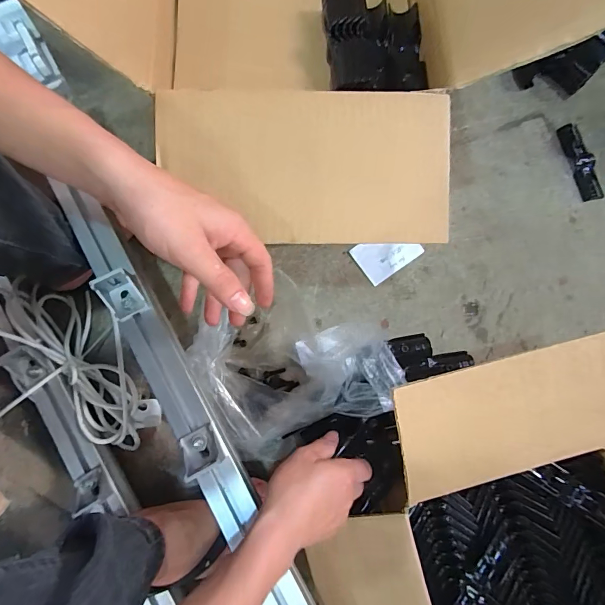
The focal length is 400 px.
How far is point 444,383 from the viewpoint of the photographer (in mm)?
377

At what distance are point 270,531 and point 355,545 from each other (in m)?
0.143

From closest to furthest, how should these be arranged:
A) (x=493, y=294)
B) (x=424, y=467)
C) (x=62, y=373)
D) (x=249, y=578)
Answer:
(x=249, y=578) < (x=424, y=467) < (x=62, y=373) < (x=493, y=294)

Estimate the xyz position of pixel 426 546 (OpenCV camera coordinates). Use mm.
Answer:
(142, 279, 455)

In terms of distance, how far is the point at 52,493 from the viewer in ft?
1.678

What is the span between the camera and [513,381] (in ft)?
1.276

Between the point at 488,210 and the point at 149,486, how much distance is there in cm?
64.5

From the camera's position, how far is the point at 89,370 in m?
0.518

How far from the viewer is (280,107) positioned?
1.125 ft

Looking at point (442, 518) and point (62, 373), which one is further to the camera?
point (62, 373)

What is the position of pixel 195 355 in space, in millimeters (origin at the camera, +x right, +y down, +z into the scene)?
(-137, 68, 503)

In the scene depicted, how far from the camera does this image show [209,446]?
0.394 meters

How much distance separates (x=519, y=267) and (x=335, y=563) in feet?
1.601

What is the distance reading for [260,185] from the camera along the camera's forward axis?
1.145 feet

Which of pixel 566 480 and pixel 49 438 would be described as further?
pixel 49 438

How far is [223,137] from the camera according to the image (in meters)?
0.350

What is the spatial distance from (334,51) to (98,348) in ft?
1.597

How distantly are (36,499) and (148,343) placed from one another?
0.299 metres

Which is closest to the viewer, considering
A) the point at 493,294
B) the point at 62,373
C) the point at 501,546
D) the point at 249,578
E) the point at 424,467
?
the point at 249,578

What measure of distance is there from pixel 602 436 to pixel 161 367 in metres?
0.471

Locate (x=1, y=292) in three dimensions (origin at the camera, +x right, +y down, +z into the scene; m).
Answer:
(-0.398, -0.013, 0.516)

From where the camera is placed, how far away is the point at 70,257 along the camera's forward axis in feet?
1.438

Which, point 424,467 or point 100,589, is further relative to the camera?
point 424,467
